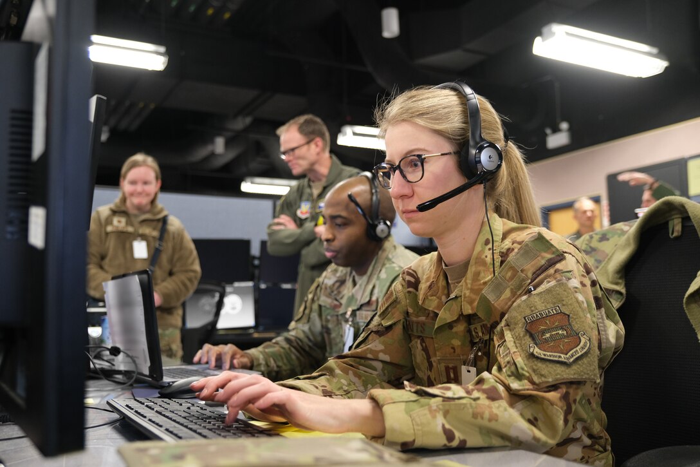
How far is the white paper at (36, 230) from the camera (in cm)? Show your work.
Opposite edges: (38, 206), (36, 248)
Actual span ~ 3.5 cm
Apparent span = sqrt((38 - 36)**2 + (248 - 206)**2) = 42 px
Focal length ~ 610 px
Depth = focal length * actual span / apparent span = 610 * 3.5 / 42 = 50.8 cm
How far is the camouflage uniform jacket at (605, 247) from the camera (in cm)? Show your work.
Opposite edges: (572, 241), (637, 221)
Actual span ~ 13.8 cm
Apparent span = sqrt((637 - 572)**2 + (241 - 221)**2) = 68 px
Depth = focal length * actual span / apparent span = 610 * 13.8 / 68 = 123.8 cm
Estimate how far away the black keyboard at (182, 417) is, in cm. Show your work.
Opposite edges: (107, 402), (278, 435)
Actual span ~ 23.9 cm
Apparent span = sqrt((278 - 107)**2 + (435 - 402)**2) = 174 px
Depth = focal length * actual span / apparent span = 610 * 23.9 / 174 = 83.8 cm
